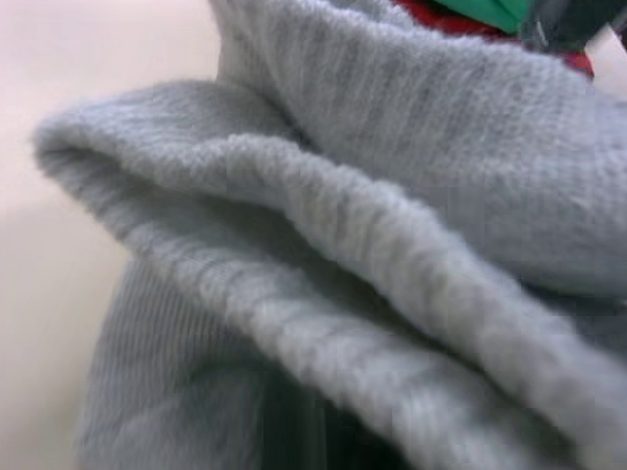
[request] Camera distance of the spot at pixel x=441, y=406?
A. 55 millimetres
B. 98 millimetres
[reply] A
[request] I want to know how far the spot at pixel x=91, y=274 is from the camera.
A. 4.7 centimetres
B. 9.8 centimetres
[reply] B
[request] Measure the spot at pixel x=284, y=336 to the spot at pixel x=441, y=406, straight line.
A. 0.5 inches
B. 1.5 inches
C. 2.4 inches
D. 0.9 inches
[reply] D
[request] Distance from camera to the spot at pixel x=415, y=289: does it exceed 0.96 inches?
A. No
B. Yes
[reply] B
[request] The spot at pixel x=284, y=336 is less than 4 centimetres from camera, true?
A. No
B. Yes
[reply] A
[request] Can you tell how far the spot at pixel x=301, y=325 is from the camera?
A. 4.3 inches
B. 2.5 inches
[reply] B
